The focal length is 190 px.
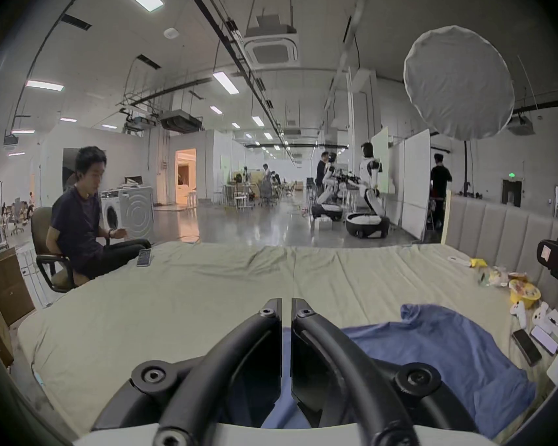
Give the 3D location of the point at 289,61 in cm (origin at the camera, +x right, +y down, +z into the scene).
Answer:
(16.9, -307.9, 266.8)

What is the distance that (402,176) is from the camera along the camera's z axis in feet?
10.074

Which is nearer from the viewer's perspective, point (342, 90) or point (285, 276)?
point (285, 276)

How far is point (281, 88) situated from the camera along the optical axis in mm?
5933

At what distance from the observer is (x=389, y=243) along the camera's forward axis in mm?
2455

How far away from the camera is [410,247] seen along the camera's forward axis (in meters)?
0.993

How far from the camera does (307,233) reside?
332.3 cm

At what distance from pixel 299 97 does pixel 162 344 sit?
26.194ft

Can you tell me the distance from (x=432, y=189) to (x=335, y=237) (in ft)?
8.286

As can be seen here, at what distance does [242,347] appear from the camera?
6.4cm

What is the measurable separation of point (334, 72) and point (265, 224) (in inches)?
213.33

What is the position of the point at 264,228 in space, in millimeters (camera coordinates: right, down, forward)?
(-289, 110, 3683)

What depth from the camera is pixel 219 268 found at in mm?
803

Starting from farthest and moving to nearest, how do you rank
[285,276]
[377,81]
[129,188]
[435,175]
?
[377,81] → [435,175] → [129,188] → [285,276]

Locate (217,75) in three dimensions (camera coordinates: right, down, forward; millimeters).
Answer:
(-1433, -3338, 3210)

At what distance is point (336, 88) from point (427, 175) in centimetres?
505.7

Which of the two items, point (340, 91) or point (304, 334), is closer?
point (304, 334)

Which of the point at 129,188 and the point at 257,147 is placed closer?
the point at 129,188

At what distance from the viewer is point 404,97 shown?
491.5cm

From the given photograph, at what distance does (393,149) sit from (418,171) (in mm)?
1277

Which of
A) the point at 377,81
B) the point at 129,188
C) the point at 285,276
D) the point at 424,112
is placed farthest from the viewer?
the point at 377,81

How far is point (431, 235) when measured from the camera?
276.4 centimetres
